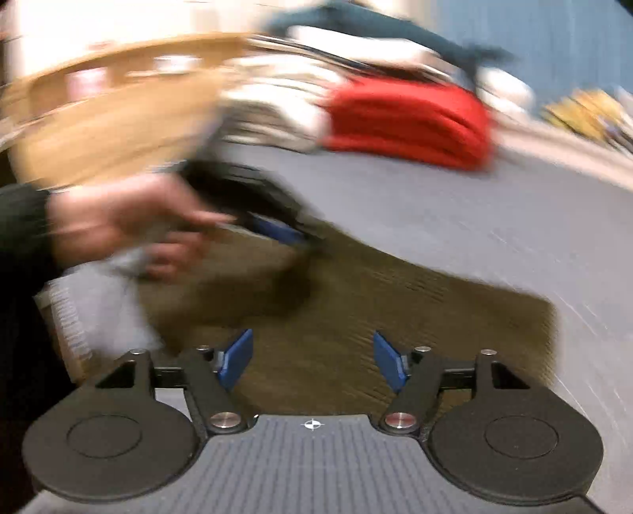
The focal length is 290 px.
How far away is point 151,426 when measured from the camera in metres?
0.050

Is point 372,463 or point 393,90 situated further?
point 393,90

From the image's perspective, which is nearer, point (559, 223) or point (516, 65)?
point (559, 223)

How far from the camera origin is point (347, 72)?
0.975m

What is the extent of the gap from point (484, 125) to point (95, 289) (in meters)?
1.124

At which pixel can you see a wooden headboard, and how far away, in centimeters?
(111, 111), 88.3 centimeters

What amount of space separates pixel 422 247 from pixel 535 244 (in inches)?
9.85

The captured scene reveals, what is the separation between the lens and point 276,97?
3.613ft

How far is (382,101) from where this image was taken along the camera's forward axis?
0.824 m

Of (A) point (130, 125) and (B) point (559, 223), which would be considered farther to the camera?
(A) point (130, 125)

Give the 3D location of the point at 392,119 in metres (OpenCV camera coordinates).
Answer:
(0.250, -0.480, 0.852)

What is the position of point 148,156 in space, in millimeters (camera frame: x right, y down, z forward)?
(-742, -498, 1115)

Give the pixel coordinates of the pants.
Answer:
(396, 301)

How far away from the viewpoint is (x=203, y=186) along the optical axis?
0.267 m

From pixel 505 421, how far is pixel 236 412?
6.2 centimetres

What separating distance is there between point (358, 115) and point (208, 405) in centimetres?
103.9

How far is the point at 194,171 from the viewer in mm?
253

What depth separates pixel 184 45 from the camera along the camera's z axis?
1.036 meters

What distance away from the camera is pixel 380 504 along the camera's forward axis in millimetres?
36
